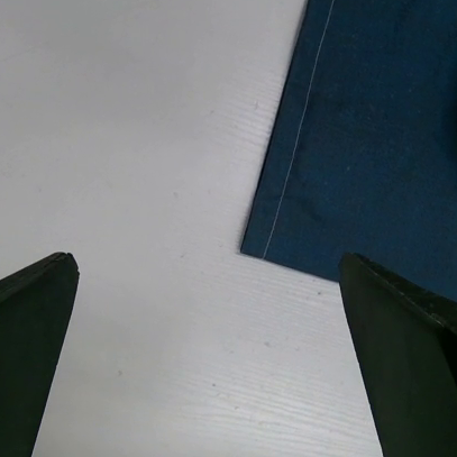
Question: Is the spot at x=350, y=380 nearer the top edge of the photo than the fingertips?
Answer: No.

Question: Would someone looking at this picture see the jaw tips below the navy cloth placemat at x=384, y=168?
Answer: Yes.

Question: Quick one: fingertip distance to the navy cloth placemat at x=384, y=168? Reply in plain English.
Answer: Around 24.3 cm to the navy cloth placemat.

